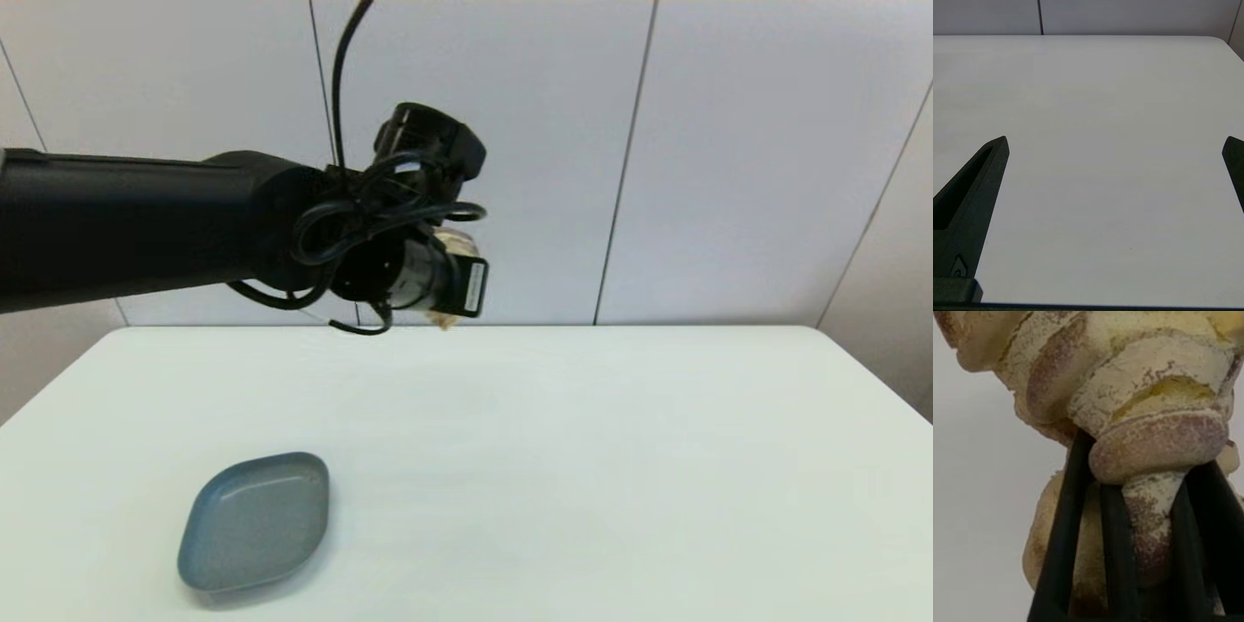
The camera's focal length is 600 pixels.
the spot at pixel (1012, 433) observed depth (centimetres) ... 33.0
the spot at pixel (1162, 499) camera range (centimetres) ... 10.0
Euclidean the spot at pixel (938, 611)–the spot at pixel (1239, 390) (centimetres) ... 20.0
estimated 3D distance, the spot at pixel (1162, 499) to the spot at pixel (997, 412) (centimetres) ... 24.4
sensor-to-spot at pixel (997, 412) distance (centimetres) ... 33.3
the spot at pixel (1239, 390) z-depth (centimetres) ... 33.4
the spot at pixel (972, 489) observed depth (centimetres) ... 32.2
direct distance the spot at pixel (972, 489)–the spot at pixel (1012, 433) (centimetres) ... 3.8
